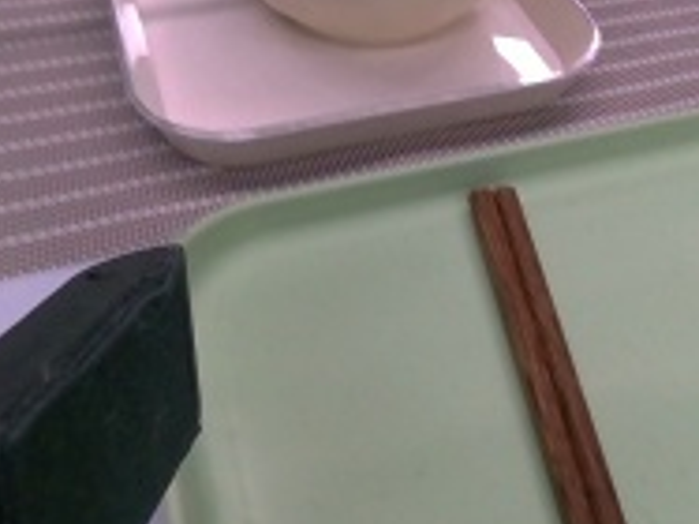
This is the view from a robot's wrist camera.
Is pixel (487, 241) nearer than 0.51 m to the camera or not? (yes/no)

Yes.

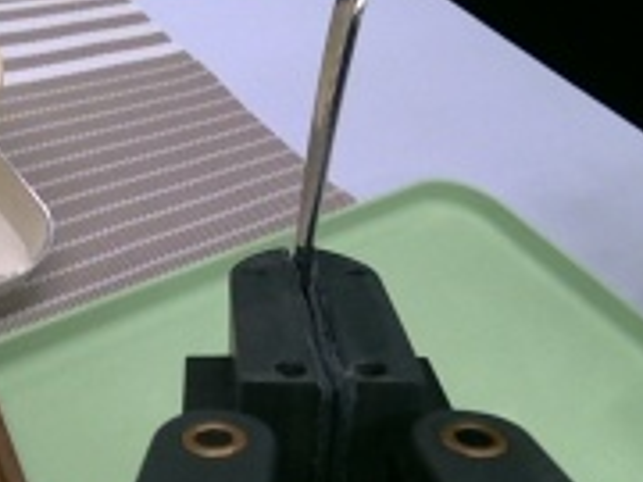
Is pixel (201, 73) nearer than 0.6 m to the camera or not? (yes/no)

Yes.

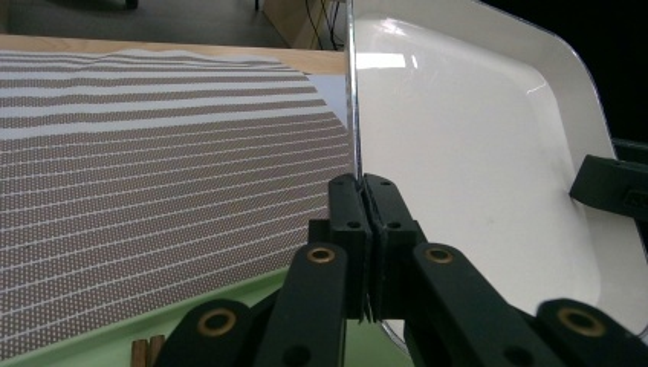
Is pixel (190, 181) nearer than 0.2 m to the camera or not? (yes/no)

No.

